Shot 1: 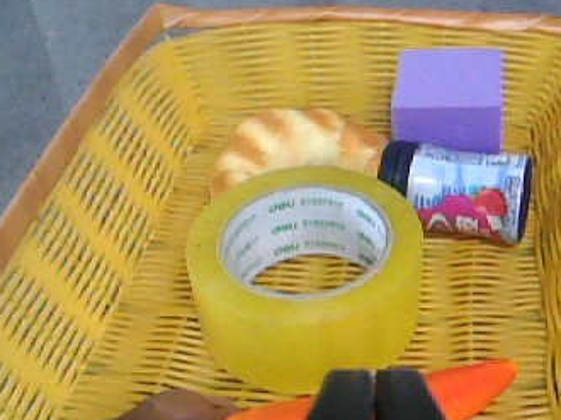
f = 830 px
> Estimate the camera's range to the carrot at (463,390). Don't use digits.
Thirty-four centimetres
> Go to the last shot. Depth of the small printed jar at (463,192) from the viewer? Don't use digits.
Forty-one centimetres
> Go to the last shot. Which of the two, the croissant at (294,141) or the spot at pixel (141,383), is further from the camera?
The croissant at (294,141)
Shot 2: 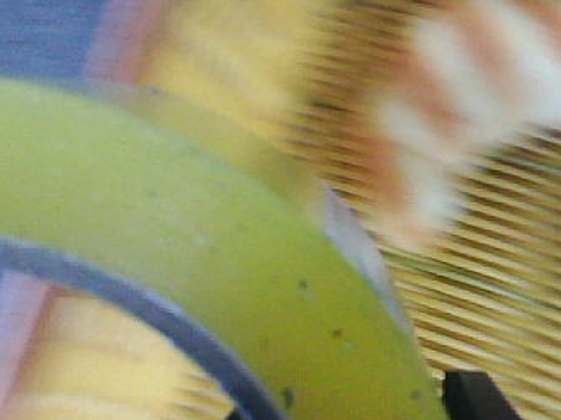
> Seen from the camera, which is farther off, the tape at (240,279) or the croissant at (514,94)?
The croissant
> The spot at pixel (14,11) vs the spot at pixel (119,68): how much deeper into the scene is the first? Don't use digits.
Nine centimetres
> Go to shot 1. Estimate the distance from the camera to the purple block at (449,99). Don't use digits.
Forty-four centimetres
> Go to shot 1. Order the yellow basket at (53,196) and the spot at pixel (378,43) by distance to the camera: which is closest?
The yellow basket at (53,196)
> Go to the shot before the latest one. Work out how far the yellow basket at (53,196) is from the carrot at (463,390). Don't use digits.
Twenty-one centimetres
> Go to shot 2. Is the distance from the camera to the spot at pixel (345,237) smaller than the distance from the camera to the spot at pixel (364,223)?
Yes
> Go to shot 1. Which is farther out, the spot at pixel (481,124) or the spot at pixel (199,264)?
The spot at pixel (481,124)
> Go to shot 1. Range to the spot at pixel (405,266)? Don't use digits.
Thirty-seven centimetres
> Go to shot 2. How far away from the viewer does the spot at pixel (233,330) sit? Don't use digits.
Eight centimetres
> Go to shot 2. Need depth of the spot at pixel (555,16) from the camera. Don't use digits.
Twenty-six centimetres
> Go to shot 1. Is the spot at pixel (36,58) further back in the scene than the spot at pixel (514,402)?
Yes
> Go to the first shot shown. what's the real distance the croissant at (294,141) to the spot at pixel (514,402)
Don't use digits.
Nineteen centimetres
